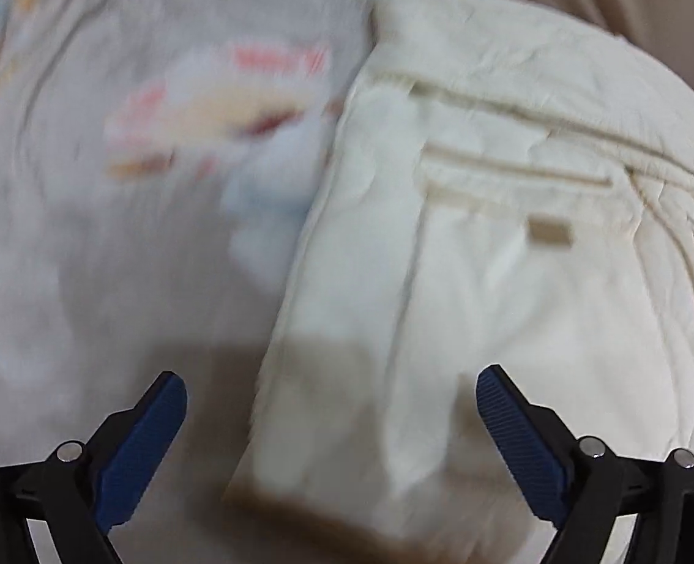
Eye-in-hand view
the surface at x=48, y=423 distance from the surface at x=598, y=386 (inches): 10.8
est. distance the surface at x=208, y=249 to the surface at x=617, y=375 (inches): 8.6
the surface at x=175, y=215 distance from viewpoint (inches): 8.1
